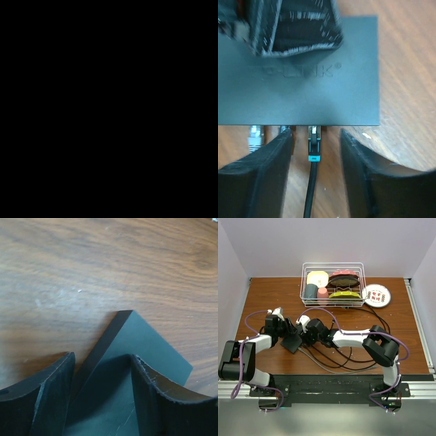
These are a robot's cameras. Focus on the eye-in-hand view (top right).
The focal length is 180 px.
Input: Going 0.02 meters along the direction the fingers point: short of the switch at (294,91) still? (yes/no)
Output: yes
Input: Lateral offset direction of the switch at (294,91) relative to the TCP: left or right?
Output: left
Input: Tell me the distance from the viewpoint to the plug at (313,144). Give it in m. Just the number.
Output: 0.167
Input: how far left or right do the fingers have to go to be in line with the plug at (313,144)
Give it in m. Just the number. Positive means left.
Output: 0.001
